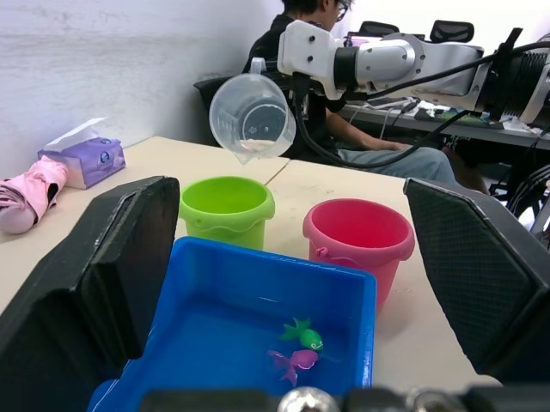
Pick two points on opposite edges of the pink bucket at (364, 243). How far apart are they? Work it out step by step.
Real size ≈ 10.1 cm
Endpoints: (313, 207), (397, 266)
Size in the image = √((397 − 313)² + (266 − 207)²) = 103 px
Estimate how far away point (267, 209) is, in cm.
36.2
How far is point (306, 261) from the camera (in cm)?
29.4
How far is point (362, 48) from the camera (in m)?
0.329
